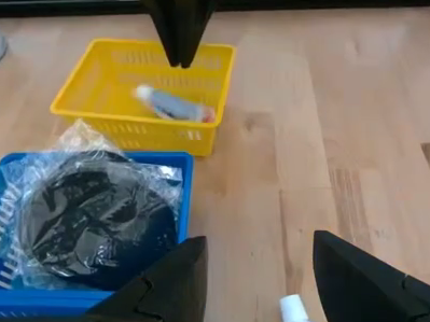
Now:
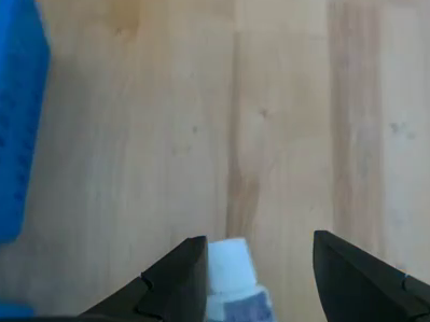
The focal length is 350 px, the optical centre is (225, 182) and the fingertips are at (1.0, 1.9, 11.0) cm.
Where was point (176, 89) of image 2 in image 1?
[249, 222]
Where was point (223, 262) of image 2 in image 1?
[288, 307]
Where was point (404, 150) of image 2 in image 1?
[386, 246]
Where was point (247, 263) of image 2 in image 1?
[301, 307]
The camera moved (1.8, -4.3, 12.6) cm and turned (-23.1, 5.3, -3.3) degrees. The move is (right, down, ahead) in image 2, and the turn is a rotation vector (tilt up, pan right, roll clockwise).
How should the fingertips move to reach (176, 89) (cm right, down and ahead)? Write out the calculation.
In image 1: (249, 222)
Lens distortion: small
With the camera's turn undone = (249, 222) rotated by (23.1, -5.3, 3.3) degrees = (218, 78)
Shift in x = 218 − 176 = 42 px
Pixels from centre = 218 − 225 = -7 px
Depth = (focal length × move right − pixels from centre × move ahead) / shift = (350 × 1.8 − (-7) × 12.6) / 42 = (630 − (-88.2)) / 42 = 718.2 / 42 = 17.1 cm
Right of the camera = (x − centre x) × depth / focal length = (176 − 225) × 17.1 / 350 = -2.4 cm
Down from the camera = (y − centre y) × depth / focal length = (89 − 182) × 17.1 / 350 = -4.5 cm
Offset = (right, down, depth) − fingertips = (-2.4, -4.5, 17.1) − (1.0, 1.9, 11.0) = (-3.4, -6.4, 6.1) cm
Between the fingers? no
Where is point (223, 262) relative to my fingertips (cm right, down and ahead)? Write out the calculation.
In image 1: (288, 307)
Lens distortion: small
With the camera's turn undone = (288, 307) rotated by (23.1, -5.3, 3.3) degrees = (249, 163)
Shift in y = 163 − 262 = -99 px
Pixels from centre = 163 − 182 = -19 px
Depth = (focal length × move down − pixels from centre × move ahead) / shift = (350 × (-4.3) − (-19) × 12.6) / (-99) = (-1505 − (-239.4)) / (-99) = -1265.6 / (-99) = 12.8 cm
Right of the camera = (x − centre x) × depth / focal length = (223 − 225) × 12.8 / 350 = -0.1 cm
Down from the camera = (y − centre y) × depth / focal length = (262 − 182) × 12.8 / 350 = 2.9 cm
Offset = (right, down, depth) − fingertips = (-0.1, 2.9, 12.8) − (1.0, 1.9, 11.0) = (-1.1, 1.0, 1.8) cm
Between the fingers? maybe
